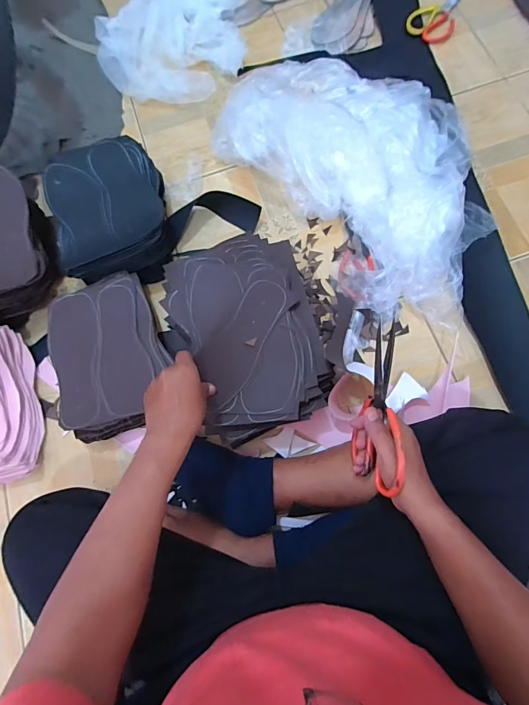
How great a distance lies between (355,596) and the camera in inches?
17.63

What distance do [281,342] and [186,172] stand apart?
0.445 meters

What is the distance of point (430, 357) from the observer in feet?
2.114

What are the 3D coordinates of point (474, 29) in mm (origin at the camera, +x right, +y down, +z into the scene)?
(490, -752, 846)

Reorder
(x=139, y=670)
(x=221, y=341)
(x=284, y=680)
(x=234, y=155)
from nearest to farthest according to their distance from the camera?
(x=284, y=680), (x=139, y=670), (x=221, y=341), (x=234, y=155)

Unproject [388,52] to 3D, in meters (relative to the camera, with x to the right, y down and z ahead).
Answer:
(0.282, -0.685, 0.830)

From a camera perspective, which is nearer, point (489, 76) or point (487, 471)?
point (487, 471)

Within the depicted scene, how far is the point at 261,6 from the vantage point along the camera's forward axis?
889 millimetres

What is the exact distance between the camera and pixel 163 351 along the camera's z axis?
62.9 centimetres

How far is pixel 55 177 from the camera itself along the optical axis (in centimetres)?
67.7

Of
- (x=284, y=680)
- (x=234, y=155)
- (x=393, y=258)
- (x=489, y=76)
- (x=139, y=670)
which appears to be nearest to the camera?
(x=284, y=680)

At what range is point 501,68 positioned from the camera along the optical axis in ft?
2.636

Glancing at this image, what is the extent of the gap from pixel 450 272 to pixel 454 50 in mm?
567

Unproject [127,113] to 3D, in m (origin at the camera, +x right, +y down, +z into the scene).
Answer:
(-0.313, -0.547, 0.831)

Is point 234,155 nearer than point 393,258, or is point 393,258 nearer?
point 393,258

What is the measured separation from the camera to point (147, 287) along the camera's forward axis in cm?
71.8

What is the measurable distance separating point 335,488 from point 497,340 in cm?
38.2

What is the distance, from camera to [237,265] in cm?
60.5

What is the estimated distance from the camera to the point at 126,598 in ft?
1.055

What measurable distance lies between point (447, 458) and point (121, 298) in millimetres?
570

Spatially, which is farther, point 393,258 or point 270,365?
point 393,258

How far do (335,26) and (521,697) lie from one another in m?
1.188

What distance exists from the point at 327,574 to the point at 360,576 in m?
0.044
